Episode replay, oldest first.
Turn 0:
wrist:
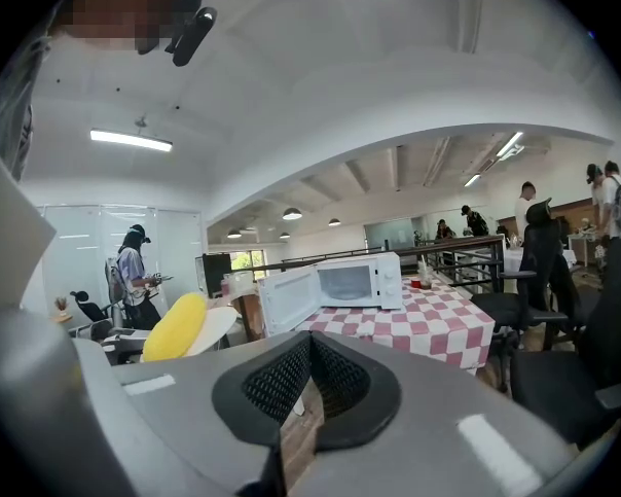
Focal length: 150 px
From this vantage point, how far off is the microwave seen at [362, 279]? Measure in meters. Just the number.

0.75

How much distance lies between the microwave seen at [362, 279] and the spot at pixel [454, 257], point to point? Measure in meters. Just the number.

2.81

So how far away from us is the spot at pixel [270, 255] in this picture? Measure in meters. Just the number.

5.74

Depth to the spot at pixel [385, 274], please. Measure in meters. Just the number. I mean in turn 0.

0.64

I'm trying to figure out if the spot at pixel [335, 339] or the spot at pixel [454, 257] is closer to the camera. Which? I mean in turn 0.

spot at pixel [335, 339]

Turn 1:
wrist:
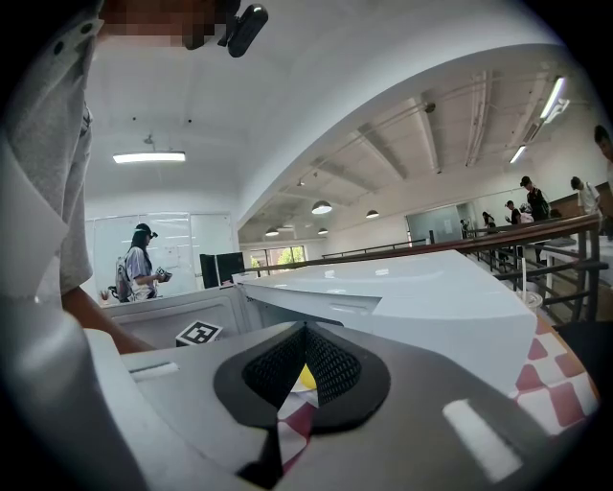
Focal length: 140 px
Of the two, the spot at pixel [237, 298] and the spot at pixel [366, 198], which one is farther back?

spot at pixel [366, 198]

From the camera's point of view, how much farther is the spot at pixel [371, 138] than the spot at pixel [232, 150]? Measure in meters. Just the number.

0.41

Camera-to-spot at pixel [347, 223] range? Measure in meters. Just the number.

5.38

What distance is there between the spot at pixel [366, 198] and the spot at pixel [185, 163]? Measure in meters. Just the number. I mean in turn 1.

5.64

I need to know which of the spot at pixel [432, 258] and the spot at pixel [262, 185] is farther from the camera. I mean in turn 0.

spot at pixel [432, 258]

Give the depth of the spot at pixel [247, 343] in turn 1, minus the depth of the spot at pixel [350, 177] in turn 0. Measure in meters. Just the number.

-4.61

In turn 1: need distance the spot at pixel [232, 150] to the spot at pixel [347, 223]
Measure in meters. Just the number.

4.38

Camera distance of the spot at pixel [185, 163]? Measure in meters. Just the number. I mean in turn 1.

2.37

